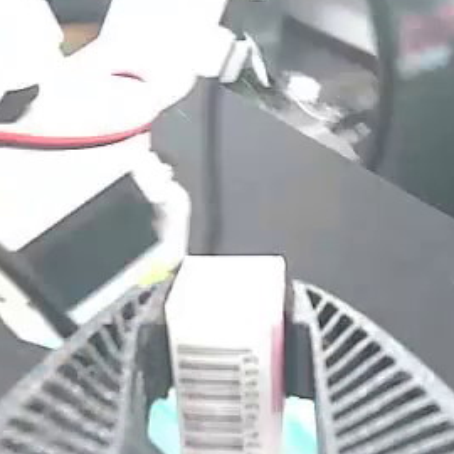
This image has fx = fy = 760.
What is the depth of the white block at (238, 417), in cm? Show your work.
Real span ≈ 1.7 cm
Edges: (179, 417), (281, 417)
Span in the image = 281 − 179 = 102 px
Distance = focal length × real span ÷ span in the image = 760 × 1.7 ÷ 102 = 12.7 cm
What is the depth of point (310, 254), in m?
0.498
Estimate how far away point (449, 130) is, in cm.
82.8
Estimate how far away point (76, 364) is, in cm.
10.2
